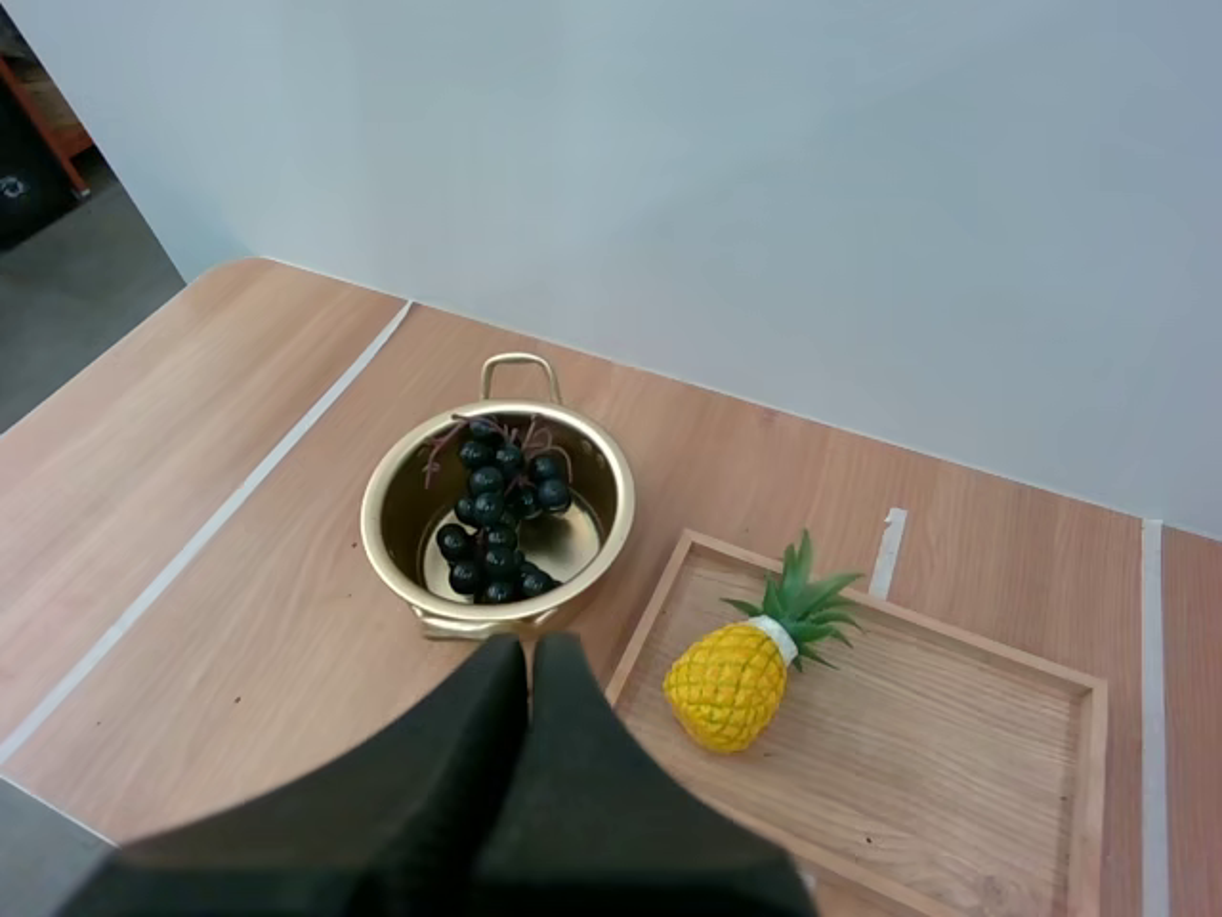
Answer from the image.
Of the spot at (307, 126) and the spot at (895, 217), the spot at (307, 126) is lower.
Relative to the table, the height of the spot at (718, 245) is 136 millimetres.
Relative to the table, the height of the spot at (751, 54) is 263 millimetres.
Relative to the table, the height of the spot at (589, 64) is 243 millimetres.
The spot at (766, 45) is 269 millimetres above the table.
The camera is 436 millimetres above the table.
